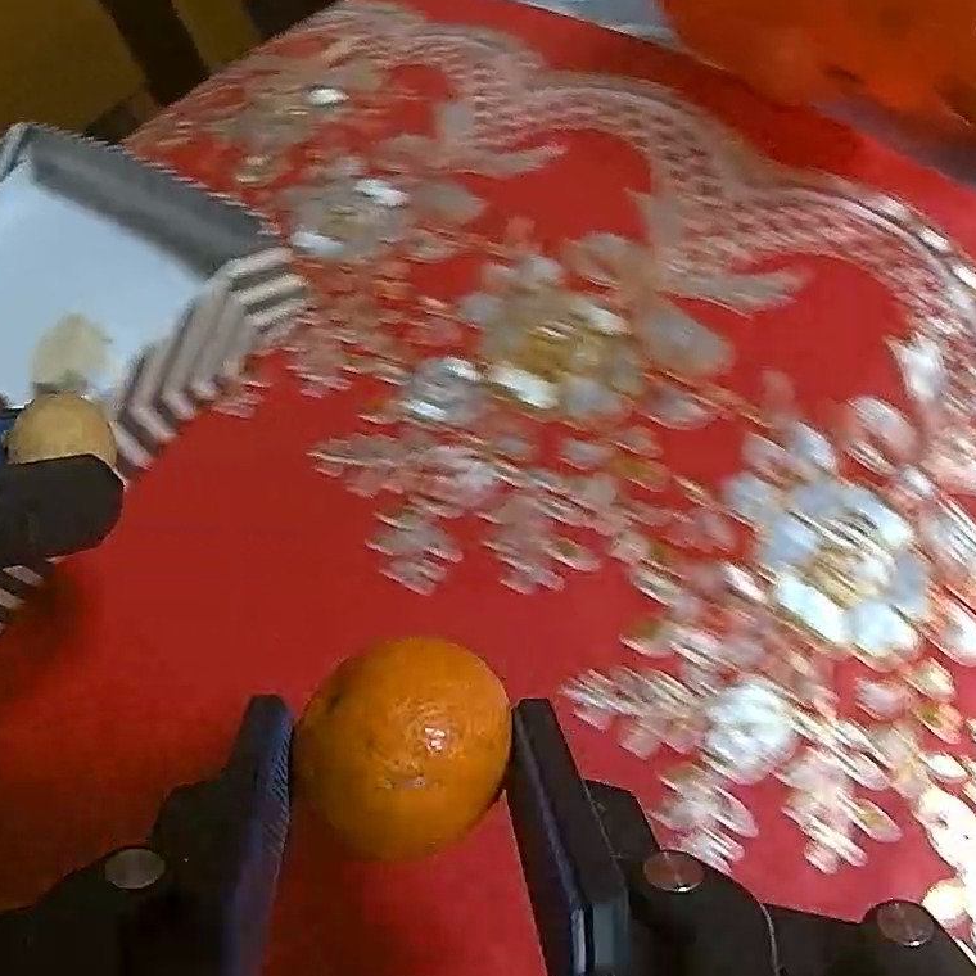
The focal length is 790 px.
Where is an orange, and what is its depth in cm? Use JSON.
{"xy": [401, 750], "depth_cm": 10.2}
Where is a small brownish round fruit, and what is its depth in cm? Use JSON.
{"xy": [58, 425], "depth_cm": 14.9}
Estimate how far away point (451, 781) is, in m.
0.102
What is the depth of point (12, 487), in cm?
13.1
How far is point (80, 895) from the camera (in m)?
0.072
